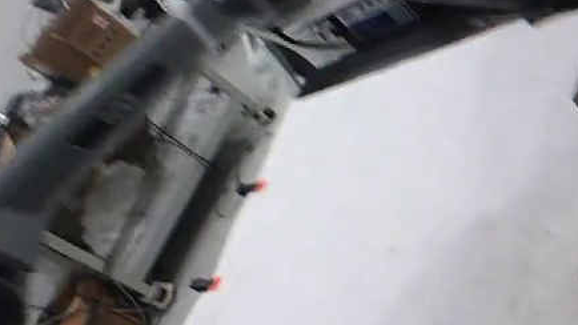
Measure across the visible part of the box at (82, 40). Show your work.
Physical span ≈ 35.8 cm
Endpoints: (53, 76), (107, 12)
Span in pixels = √((107 - 53)² + (76 - 12)²) = 84 px
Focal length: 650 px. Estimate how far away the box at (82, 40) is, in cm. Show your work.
Distance from the camera = focal length · physical span / span in pixels = 650 · 35.8 / 84 = 277.0 cm
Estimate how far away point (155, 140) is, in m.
3.221
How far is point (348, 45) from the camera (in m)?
1.086
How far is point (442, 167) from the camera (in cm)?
68.1
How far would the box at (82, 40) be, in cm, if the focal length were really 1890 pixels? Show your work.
Distance from the camera = focal length · physical span / span in pixels = 1890 · 35.8 / 84 = 805.5 cm
